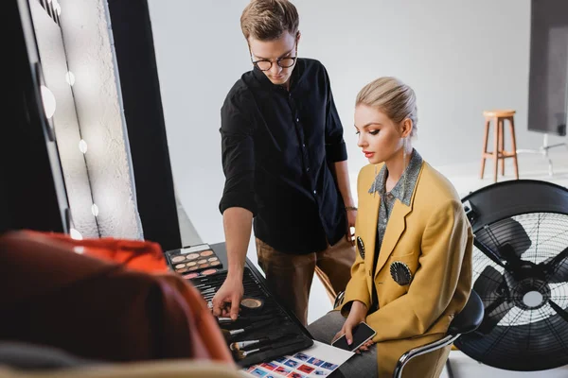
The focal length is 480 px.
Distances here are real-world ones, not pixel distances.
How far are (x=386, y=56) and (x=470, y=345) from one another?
379cm

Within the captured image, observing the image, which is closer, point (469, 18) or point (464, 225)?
point (464, 225)

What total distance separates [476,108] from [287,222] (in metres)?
4.34

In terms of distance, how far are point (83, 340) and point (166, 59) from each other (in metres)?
3.54

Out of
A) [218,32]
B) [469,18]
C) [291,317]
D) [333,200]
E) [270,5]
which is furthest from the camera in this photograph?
[469,18]

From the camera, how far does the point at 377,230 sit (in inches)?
54.2

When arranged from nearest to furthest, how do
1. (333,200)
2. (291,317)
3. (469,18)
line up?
(291,317) → (333,200) → (469,18)

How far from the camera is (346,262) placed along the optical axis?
164 centimetres

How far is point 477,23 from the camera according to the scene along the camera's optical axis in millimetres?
5035

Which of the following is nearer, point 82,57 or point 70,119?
point 70,119

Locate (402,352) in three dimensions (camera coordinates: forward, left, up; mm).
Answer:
(1243, -306, -421)

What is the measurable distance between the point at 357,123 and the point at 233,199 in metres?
0.40

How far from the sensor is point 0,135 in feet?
1.38

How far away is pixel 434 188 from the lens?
125 centimetres

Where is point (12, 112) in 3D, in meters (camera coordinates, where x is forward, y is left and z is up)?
(0.42, 0.24, 0.07)

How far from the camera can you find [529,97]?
16.1ft

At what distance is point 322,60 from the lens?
15.9 feet

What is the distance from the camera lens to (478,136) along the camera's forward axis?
5.29 meters

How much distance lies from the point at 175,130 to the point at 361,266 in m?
2.54

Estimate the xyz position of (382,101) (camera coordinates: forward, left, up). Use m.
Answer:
(1.25, -0.26, 0.23)

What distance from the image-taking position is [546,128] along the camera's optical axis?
4695mm

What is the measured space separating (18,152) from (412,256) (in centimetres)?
103

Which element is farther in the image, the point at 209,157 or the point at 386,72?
the point at 386,72
